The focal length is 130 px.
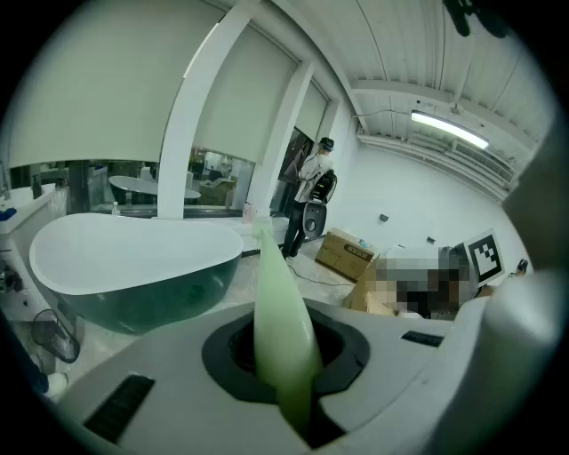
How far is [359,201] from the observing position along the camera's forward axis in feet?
9.265

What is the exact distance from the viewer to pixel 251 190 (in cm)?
161.3

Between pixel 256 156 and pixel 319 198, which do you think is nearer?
pixel 256 156

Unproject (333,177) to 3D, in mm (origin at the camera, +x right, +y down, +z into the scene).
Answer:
(549, -591, 1438)

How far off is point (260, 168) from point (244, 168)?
238 millimetres

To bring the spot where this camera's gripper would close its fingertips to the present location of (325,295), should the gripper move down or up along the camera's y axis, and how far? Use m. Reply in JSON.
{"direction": "down", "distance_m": 0.727}

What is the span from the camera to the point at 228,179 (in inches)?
58.26

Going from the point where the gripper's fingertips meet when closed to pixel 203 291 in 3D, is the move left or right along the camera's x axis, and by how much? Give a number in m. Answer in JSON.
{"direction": "left", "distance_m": 0.488}

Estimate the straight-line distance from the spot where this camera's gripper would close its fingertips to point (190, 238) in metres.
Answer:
1.177

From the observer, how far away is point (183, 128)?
663mm

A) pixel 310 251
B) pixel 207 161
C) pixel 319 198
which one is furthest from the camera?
pixel 310 251

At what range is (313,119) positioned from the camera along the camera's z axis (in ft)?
5.375

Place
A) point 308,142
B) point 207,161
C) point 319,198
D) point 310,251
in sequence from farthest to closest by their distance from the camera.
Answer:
point 310,251 > point 308,142 > point 319,198 > point 207,161

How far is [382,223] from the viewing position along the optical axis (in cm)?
260.0

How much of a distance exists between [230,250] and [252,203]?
78.3 cm

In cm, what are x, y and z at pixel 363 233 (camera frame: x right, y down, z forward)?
(178.9, 10.8, 286.4)

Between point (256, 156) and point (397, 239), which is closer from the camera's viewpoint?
point (256, 156)

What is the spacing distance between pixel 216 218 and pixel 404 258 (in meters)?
3.273

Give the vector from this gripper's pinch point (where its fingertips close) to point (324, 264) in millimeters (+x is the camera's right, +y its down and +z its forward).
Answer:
(606, 512, 1922)

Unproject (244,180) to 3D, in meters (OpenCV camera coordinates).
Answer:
(-0.525, -0.613, 1.623)

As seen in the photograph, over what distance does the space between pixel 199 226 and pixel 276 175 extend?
0.930m

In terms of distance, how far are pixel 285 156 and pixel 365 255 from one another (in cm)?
180.8

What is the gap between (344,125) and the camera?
1.886m

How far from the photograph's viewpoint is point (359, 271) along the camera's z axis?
177.8 centimetres

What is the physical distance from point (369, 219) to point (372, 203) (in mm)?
350

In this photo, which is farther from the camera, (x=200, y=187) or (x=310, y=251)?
(x=310, y=251)

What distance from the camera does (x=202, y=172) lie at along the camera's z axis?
122.6 cm
